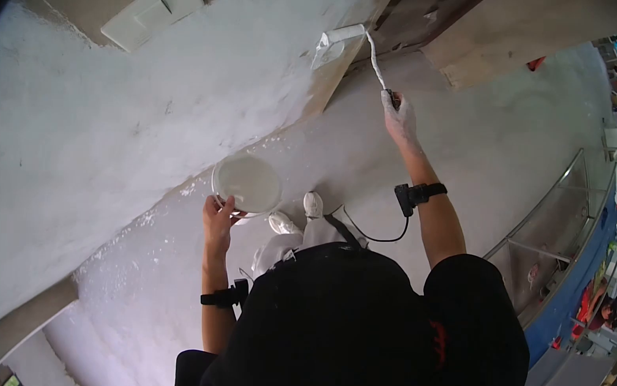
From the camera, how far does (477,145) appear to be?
4.778 feet

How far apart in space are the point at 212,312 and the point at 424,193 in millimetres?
464

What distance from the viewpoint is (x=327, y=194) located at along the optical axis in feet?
4.804

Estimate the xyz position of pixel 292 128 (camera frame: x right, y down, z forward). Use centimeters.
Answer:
(-10.0, -39.1, 143.7)

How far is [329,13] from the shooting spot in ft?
1.275

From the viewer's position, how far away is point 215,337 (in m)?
0.373

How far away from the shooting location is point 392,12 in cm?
80.8

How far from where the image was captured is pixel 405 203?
0.480 meters

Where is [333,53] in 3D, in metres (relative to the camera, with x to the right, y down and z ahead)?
(0.068, -0.398, 0.604)

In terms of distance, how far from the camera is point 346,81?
1.495 m

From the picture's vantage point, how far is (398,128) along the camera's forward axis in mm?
462

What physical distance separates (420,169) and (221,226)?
0.412 meters

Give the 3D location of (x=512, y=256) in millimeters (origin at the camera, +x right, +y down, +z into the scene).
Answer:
(1955, 582, 1644)

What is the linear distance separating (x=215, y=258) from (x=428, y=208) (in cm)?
42.6

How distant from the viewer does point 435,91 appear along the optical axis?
149.8 cm

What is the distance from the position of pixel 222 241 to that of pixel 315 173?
1.059m

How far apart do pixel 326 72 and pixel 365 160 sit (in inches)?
32.87
